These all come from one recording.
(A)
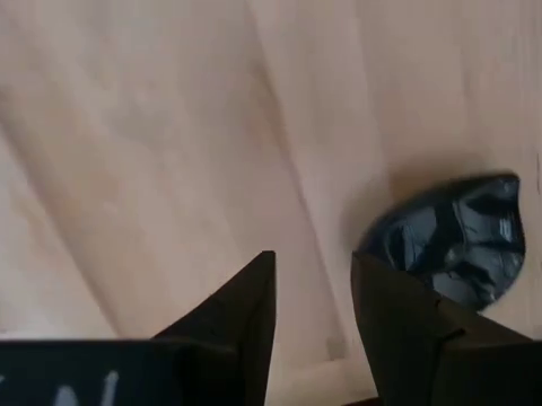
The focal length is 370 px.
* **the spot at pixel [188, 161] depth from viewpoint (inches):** 7.5
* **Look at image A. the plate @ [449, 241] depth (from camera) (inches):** 7.2
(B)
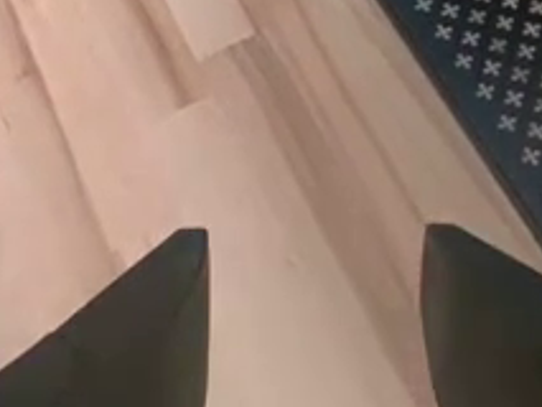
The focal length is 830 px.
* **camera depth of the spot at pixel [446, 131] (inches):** 18.6
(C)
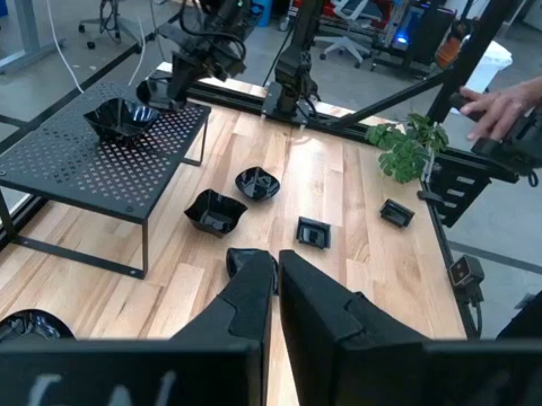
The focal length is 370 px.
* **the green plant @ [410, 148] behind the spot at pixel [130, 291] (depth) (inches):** 13.1
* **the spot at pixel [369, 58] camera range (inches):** 156.3
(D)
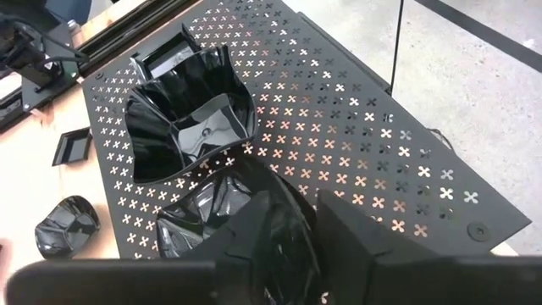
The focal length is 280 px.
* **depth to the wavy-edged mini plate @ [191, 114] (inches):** 8.8
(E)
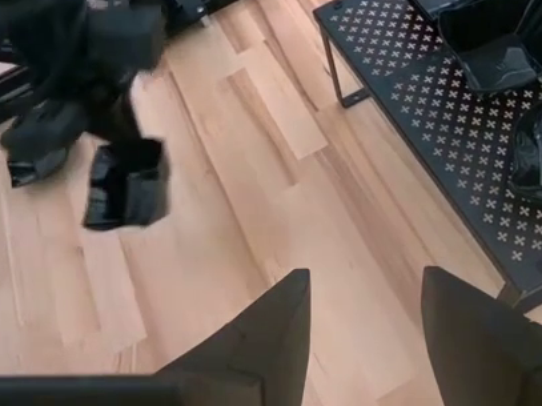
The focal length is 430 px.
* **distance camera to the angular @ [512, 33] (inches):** 13.3
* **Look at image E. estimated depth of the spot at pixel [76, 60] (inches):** 13.6
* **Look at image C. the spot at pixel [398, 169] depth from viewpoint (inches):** 32.3
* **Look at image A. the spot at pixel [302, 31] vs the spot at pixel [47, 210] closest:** spot at pixel [302, 31]
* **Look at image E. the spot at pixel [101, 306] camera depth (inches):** 19.9
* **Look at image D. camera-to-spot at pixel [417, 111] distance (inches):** 46.1
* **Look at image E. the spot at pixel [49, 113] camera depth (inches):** 12.9
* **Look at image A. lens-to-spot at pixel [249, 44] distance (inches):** 6.8
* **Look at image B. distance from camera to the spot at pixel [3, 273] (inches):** 18.7
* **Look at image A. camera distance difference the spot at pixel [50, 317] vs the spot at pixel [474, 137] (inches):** 1.3
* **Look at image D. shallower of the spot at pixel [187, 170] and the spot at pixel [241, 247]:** spot at pixel [241, 247]
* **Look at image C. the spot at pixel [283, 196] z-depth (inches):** 29.3
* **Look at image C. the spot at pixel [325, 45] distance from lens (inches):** 157.7
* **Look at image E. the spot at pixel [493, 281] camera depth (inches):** 15.3
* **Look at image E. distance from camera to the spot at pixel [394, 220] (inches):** 17.5
